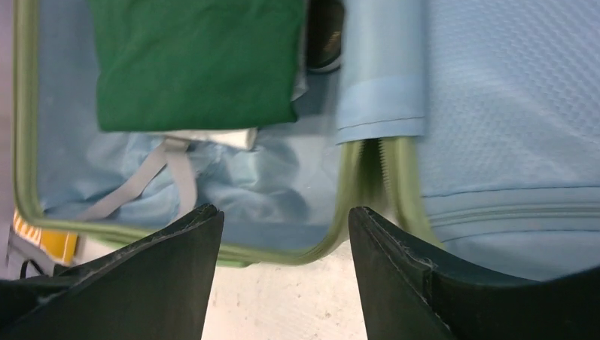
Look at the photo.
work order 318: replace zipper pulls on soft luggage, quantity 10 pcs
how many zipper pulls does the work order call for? 10 pcs
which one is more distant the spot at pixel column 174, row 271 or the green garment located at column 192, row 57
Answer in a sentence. Comparing the spot at pixel column 174, row 271 with the green garment located at column 192, row 57, the object at greater depth is the green garment located at column 192, row 57.
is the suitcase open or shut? open
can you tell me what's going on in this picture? a gripper with two black fingers is over the edge of a light blue suitcase with olive green trim, which has a folded green cloth and some straps inside.
